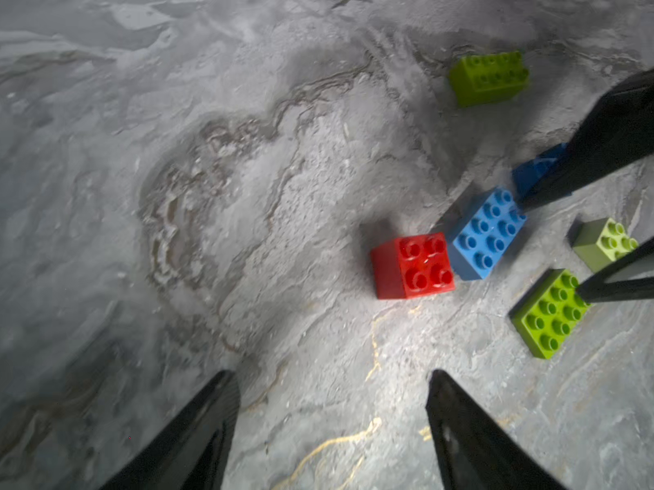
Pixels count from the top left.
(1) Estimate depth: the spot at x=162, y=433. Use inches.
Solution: About 2.7 in.
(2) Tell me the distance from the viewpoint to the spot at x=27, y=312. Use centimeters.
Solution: About 14.1 cm.
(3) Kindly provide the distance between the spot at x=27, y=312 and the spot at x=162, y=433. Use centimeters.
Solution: About 13.0 cm.
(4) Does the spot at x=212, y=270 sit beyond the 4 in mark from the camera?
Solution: Yes.
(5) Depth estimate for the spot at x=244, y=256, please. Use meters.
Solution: About 0.168 m.
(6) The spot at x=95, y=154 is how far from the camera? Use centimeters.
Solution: About 16.0 cm.
